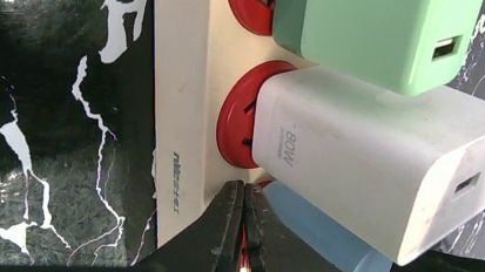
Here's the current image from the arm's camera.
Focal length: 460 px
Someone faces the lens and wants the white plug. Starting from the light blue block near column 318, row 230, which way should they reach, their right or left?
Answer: left
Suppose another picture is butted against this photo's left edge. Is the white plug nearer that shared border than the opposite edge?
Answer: no
